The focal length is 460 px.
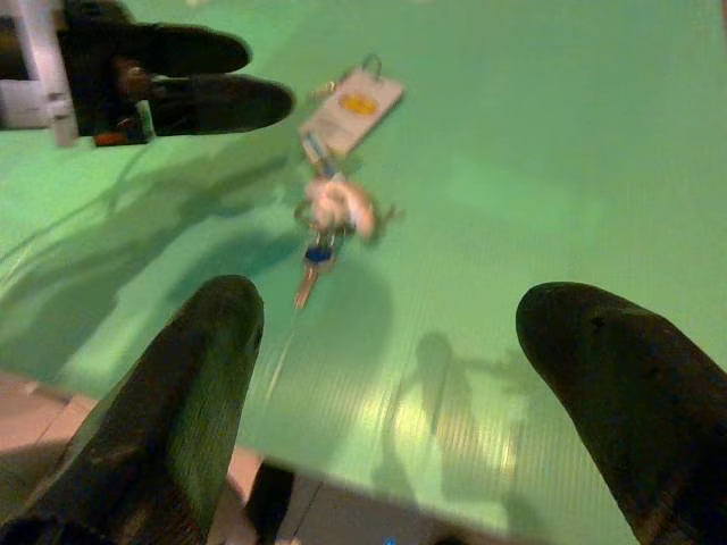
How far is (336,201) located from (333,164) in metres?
0.054

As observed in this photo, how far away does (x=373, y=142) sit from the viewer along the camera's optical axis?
1.090ft

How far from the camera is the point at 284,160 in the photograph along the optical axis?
1.107ft

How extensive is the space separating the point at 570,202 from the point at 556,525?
177 mm

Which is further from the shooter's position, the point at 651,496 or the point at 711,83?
the point at 711,83

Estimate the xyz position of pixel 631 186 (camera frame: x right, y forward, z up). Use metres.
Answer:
(0.163, 0.276, 0.051)

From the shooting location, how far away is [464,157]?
0.311 metres

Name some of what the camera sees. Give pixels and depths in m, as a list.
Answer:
- blue-headed key (319, 256): 0.284 m

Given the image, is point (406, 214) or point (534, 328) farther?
point (406, 214)

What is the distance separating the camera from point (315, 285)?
278 mm

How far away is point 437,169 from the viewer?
1.012ft

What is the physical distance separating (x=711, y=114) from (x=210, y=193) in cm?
34.2

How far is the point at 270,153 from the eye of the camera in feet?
1.131

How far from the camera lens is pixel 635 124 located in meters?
0.301

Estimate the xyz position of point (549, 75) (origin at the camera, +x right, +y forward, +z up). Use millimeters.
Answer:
(139, 340, 146)

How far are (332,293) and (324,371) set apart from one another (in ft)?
0.157

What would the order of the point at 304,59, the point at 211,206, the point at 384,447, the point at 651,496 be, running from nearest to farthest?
the point at 651,496
the point at 384,447
the point at 211,206
the point at 304,59

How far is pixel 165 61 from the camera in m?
0.239
